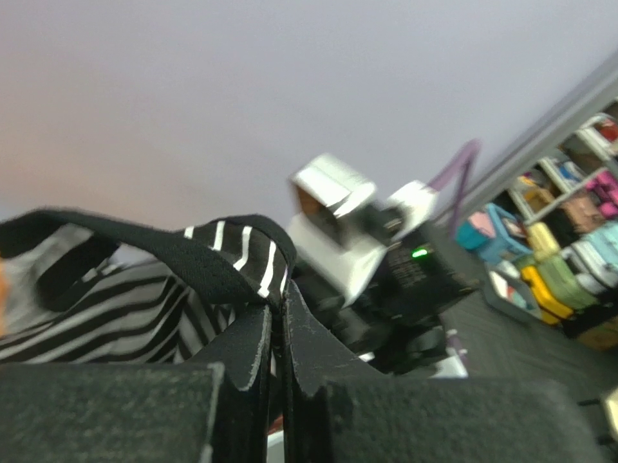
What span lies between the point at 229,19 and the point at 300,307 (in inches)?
17.22

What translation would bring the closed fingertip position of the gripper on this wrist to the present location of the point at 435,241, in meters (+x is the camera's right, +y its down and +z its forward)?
(0.092, -0.014, 0.125)

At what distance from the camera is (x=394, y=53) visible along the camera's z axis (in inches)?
19.89

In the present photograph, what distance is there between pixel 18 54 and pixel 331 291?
48.8cm

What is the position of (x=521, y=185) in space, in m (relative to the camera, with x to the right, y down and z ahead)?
(2.106, -0.456, 4.293)

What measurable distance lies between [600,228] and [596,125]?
1.082m

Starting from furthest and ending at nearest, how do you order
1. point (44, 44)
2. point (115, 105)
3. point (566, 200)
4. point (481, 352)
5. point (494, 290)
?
point (566, 200) > point (494, 290) > point (481, 352) > point (115, 105) > point (44, 44)

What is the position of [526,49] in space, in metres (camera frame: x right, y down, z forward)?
(0.263, -0.221, 0.523)

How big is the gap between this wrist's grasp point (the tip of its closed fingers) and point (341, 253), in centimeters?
8.2

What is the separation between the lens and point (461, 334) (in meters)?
2.785

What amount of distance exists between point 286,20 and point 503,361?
2.947m

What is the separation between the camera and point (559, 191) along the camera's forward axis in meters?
4.004

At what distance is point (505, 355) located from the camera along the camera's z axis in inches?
115.40

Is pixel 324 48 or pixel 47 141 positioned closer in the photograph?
pixel 324 48

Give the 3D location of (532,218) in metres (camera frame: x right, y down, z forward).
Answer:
(2.053, -0.121, 3.994)

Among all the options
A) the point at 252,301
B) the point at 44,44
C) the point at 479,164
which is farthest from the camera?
the point at 479,164

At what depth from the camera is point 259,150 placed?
22.90 inches

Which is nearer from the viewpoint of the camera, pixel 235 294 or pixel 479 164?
pixel 235 294

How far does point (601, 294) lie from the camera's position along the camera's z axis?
3.438 metres

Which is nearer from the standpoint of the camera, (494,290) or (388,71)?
(388,71)

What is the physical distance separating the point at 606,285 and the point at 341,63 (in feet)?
12.080

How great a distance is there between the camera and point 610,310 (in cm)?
354.2

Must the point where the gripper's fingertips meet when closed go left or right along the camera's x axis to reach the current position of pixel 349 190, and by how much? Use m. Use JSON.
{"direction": "right", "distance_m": 0.031}

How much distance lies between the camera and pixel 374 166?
62.3 cm

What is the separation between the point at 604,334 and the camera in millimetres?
3721

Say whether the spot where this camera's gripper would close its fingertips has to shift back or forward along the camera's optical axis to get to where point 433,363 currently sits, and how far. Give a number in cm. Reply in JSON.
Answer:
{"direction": "forward", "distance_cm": 19.0}

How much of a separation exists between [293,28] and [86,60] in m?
0.245
